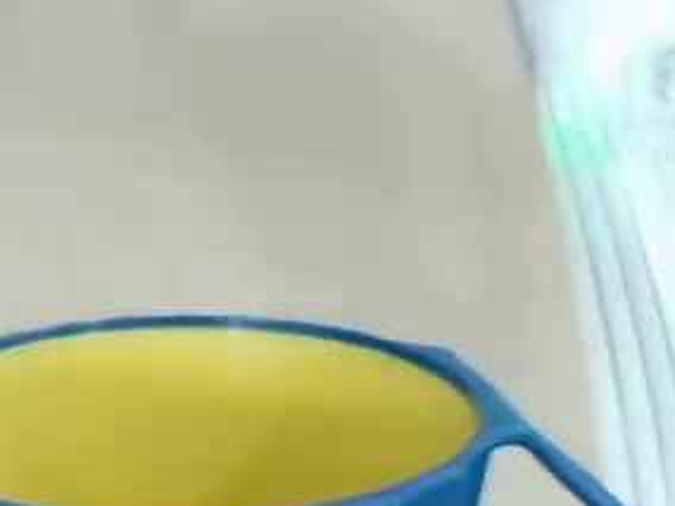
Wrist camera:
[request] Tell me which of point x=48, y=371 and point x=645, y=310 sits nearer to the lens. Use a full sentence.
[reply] Between point x=48, y=371 and point x=645, y=310, the one more in the foreground is point x=48, y=371.
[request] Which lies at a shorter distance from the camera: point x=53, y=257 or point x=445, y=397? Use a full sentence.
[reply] For point x=53, y=257 versus point x=445, y=397, closer to the camera is point x=445, y=397.
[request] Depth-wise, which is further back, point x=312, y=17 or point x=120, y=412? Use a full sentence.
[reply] Between point x=312, y=17 and point x=120, y=412, the more distant from the lens is point x=312, y=17.
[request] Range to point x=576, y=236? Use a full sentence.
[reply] Point x=576, y=236 sits 64.5 centimetres from the camera.
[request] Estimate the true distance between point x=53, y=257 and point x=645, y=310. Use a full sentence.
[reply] Measured in 3D, the distance from point x=53, y=257 to point x=645, y=310 is 47.1 centimetres.
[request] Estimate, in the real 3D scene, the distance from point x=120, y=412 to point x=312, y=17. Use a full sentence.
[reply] Point x=312, y=17 lies at a distance from point x=120, y=412 of about 35.6 centimetres.
